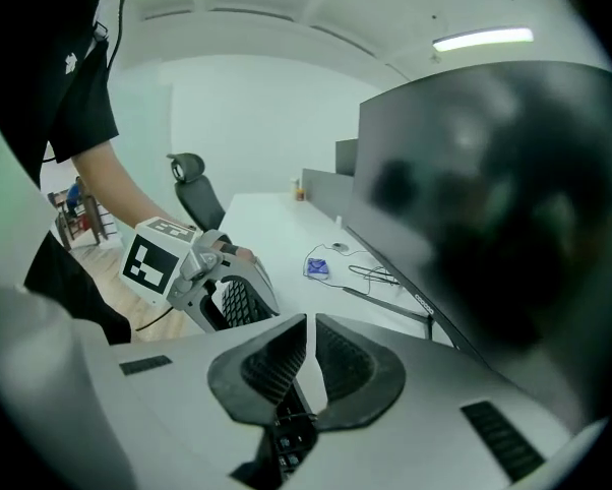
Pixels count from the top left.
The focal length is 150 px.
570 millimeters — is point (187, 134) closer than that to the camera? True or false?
false

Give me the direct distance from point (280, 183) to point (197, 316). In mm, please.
1779 millimeters

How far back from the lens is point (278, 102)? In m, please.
1.368 meters

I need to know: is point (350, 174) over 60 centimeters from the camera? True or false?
true

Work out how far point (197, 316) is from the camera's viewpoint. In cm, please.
17.3 centimeters

